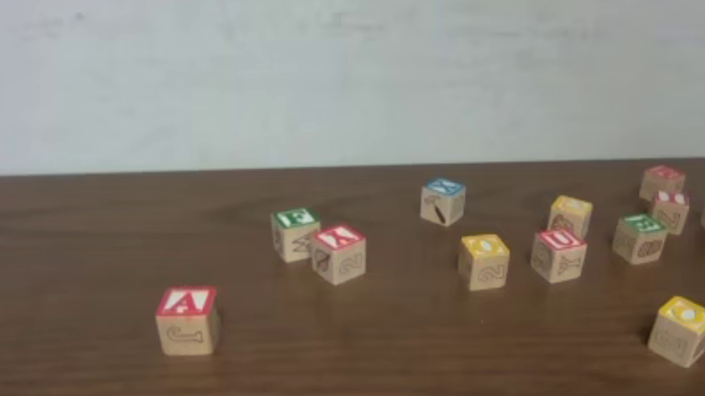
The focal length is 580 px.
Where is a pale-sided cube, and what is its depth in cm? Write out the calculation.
Location: (187, 316)
Endpoints: (188, 288), (188, 354)
Span in the image = 354 - 288 = 66 px
True span ≈ 4.0 cm
Depth = focal length * true span / span in the image = 580 * 4.0 / 66 = 35.2 cm
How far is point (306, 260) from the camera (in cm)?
45.5
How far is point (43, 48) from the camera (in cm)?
50.7
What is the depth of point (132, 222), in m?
0.49
